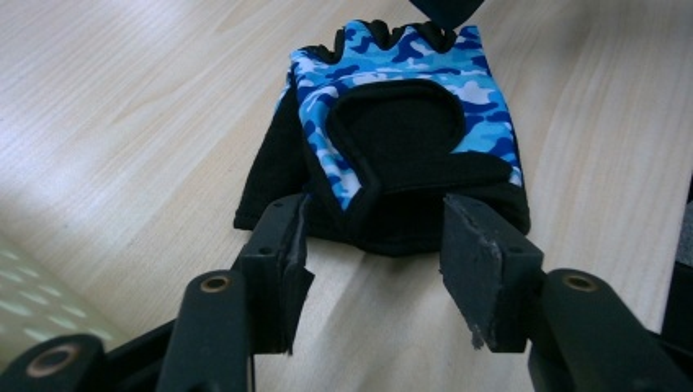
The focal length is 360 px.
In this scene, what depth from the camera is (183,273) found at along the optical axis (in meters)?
0.144

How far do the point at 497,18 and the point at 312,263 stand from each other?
17.3cm

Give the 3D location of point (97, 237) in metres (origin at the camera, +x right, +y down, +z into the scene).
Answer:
(-0.113, 0.019, 0.161)

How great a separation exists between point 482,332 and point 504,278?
0.58 inches

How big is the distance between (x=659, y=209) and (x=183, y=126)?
0.714 ft

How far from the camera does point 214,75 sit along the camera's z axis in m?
0.212

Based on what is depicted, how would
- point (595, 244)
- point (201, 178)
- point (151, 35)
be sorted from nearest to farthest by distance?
point (595, 244)
point (201, 178)
point (151, 35)

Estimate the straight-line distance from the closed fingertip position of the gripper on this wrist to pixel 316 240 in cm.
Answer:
3.8

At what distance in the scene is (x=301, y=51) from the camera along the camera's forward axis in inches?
6.64

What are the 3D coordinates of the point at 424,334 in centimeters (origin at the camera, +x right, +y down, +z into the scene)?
(2.7, 4.7, 12.0)

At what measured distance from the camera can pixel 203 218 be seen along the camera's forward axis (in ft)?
0.518

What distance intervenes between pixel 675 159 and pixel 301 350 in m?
0.161

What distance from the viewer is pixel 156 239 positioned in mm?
156

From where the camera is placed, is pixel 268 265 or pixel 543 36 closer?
pixel 268 265

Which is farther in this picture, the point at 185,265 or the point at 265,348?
the point at 185,265

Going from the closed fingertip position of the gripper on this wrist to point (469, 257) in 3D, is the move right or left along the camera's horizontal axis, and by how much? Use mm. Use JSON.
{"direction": "right", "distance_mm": 18}

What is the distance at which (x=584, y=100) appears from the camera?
16.0cm

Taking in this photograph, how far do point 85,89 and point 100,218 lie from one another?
109 millimetres

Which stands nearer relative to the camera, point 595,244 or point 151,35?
point 595,244

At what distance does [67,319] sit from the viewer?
4.10 inches

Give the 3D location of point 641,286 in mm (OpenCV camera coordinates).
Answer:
(99, 31, 117)

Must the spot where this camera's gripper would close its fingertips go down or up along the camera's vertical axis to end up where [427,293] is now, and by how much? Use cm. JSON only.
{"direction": "down", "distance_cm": 2.8}

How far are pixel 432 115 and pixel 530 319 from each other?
3.09 inches

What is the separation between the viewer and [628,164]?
14.1cm

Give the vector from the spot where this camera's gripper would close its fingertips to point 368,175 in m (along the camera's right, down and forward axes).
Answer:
(-0.005, -0.012, -0.020)

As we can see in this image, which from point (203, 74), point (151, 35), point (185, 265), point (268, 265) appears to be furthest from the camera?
point (151, 35)

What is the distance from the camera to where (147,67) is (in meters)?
0.226
